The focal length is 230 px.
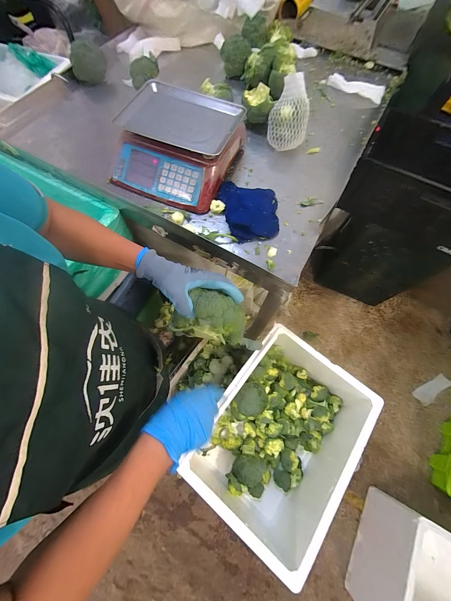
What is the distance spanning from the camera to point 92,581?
0.232 metres

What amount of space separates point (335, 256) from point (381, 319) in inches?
21.36

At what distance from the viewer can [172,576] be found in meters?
0.989

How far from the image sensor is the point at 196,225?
64.8 cm

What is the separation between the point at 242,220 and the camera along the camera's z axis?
2.042 ft

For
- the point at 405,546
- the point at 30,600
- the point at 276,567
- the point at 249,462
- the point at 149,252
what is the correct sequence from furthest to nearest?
the point at 405,546 > the point at 249,462 > the point at 276,567 > the point at 149,252 > the point at 30,600

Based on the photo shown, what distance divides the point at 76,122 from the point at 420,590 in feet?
7.504

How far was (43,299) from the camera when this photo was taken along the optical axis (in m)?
0.238

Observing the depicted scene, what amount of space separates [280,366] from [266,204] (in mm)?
644

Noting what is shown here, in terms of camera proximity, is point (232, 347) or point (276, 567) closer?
point (276, 567)

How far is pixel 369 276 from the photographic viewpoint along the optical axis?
1.226m

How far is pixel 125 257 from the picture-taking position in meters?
0.387

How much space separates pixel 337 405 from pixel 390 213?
76.9 cm

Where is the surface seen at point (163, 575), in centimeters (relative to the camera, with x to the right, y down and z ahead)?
(-25.8, 113.3, 99.0)

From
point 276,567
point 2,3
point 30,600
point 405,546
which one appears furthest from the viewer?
point 2,3

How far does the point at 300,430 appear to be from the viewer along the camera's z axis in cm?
88.0

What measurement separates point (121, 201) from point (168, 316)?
2.594 ft

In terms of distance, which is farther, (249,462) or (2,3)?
(2,3)

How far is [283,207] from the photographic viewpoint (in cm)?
68.7

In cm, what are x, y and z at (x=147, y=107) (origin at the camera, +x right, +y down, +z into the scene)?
(-23.4, -57.9, 68.1)

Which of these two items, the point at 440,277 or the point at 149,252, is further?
the point at 440,277

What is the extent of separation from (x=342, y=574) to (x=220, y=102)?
1856mm

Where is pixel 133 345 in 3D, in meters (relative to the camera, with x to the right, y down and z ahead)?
(-0.172, 0.084, 0.437)
